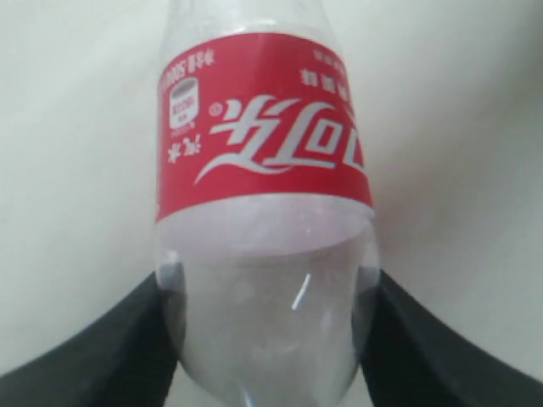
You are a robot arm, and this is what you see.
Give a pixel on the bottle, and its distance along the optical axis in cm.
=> (264, 127), 10 centimeters
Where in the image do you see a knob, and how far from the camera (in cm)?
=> I can't answer that: there isn't a knob in the photo.
